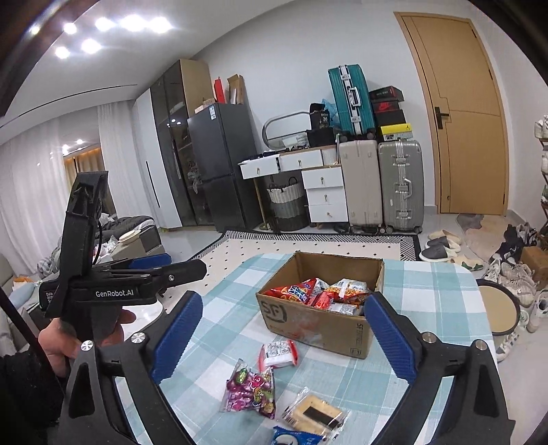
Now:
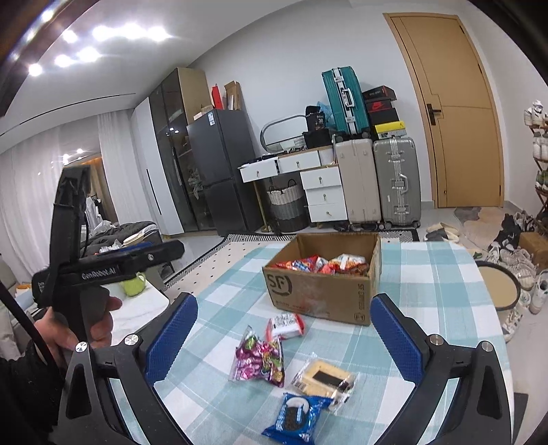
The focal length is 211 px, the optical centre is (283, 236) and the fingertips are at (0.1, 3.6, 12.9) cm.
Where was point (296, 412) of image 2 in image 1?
out of view
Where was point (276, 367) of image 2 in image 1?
[268, 398]
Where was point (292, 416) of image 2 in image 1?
out of view
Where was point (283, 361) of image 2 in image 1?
[275, 392]
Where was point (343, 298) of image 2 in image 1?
[339, 332]
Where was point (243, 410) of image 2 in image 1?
[234, 438]
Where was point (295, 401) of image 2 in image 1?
[284, 438]
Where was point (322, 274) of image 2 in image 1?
[319, 307]
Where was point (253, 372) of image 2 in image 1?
[244, 405]
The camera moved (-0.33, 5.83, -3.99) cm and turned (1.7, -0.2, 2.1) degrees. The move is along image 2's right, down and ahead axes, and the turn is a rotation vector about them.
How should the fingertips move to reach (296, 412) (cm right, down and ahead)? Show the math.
Same point in image 1: out of view, so can't triangulate
Estimated depth ≈ 20.0 cm
Right of the camera ≈ 1.6 cm
Down from the camera ≈ 22.6 cm
From the fingertips = (right, down, depth) - fingertips = (1.6, 22.6, 20.0) - (0.1, 3.6, 12.9) = (1.5, 19.0, 7.1) cm
Between the fingers? no
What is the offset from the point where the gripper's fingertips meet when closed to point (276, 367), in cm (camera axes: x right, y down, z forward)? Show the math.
Same point in image 1: (268, 398)
Lens distortion: too large to triangulate
Estimated depth ≈ 29.8 cm
Right of the camera ≈ -1.1 cm
Down from the camera ≈ 21.4 cm
From the fingertips = (right, down, depth) - fingertips = (-1.1, 21.4, 29.8) - (0.1, 3.6, 12.9) = (-1.2, 17.8, 16.9) cm
Between the fingers? no
